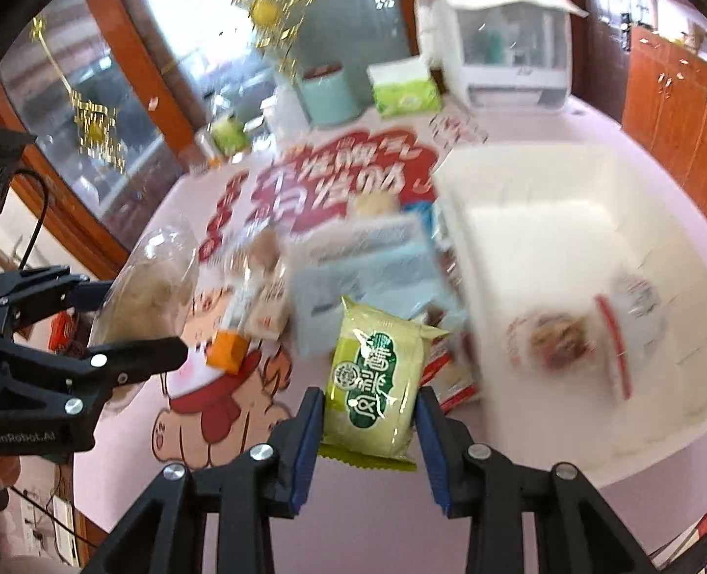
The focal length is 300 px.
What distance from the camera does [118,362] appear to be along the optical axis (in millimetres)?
86

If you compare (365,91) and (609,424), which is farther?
(365,91)

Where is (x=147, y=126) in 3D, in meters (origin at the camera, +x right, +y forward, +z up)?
(-1.377, 1.445, 1.114)

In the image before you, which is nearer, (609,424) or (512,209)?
(609,424)

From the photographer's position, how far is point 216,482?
61mm

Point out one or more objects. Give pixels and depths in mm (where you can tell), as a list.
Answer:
- pale blue bag [368,278]: 254 mm
- green snack packet [375,377]: 106 mm
- white bin [701,406]
- counter [368,529]: 177 mm

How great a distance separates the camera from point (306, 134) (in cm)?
62.1

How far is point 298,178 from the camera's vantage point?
497 millimetres

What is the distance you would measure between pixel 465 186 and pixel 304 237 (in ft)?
0.616

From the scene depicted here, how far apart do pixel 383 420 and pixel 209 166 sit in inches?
31.18

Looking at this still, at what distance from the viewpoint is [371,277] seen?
254 mm

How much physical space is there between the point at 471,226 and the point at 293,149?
17.25 inches

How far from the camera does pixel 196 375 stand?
0.313 meters

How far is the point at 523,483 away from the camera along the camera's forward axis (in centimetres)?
5.7

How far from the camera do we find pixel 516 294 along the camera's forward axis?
0.257 metres

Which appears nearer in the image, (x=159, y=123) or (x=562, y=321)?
(x=562, y=321)

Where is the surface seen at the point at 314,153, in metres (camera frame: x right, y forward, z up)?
(-0.078, 0.543, 0.261)

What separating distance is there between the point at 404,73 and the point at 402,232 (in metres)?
0.479
